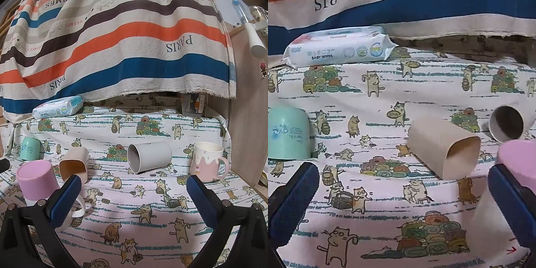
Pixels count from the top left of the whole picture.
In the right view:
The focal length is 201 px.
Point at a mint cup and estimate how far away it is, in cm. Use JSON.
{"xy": [287, 133], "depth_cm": 29.1}
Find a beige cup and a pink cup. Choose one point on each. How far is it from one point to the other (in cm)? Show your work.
Beige cup: pixel (444, 149), depth: about 25.2 cm
Pink cup: pixel (530, 169), depth: about 12.0 cm
Difference in the image plane: about 4.1 cm
Depth difference = 25.2 - 12.0 = 13.2 cm
Total distance = sqrt(difference in the image plane^2 + depth difference^2) = sqrt(4.1^2 + 13.2^2) = 13.8 cm
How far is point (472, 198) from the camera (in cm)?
23.4
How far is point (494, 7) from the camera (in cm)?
34.4
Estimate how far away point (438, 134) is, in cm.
28.0
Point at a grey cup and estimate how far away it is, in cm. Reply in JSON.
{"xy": [509, 124], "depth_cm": 41.6}
